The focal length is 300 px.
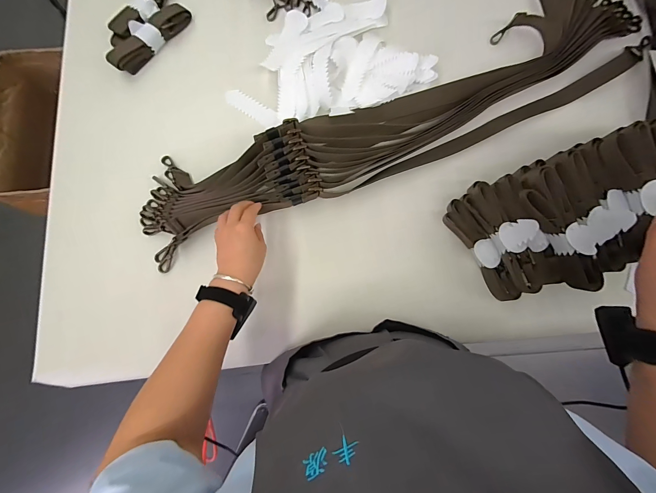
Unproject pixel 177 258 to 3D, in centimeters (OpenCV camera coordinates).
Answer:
(-28.5, 2.3, 57.6)

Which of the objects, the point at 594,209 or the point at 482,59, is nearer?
the point at 594,209

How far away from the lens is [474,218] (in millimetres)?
533

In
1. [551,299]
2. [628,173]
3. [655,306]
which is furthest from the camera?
[551,299]

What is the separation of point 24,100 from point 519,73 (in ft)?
4.081

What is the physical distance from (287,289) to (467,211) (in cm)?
35.1

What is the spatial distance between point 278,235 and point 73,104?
0.507 metres

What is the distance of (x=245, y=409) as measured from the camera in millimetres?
1032

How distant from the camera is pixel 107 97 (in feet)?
2.090

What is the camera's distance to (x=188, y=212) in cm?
56.1

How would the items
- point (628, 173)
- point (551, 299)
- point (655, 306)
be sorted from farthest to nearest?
point (551, 299) > point (628, 173) > point (655, 306)

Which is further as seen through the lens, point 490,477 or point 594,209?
point 594,209

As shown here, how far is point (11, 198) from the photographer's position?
75.6 centimetres

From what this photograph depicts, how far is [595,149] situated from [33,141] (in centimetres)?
131.0

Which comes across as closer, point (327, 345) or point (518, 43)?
point (327, 345)

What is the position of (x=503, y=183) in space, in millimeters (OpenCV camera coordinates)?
(293, -106, 510)

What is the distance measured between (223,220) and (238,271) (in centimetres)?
9.5

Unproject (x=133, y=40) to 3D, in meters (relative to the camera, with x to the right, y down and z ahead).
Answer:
(-0.400, -0.423, 0.627)

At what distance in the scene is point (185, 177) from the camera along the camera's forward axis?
1.964 feet

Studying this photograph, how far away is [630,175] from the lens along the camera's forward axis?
0.433 meters

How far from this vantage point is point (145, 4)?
65.5cm

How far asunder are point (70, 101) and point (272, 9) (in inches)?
18.47

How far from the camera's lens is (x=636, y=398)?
0.348 m
